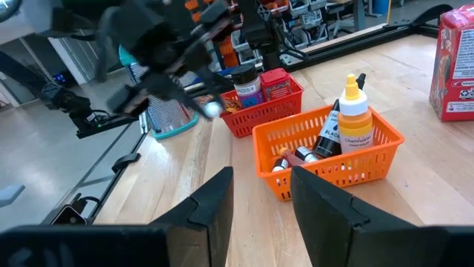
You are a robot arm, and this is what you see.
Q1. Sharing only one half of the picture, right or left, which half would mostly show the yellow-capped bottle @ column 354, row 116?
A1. right

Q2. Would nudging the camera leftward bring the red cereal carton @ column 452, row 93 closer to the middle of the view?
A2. no

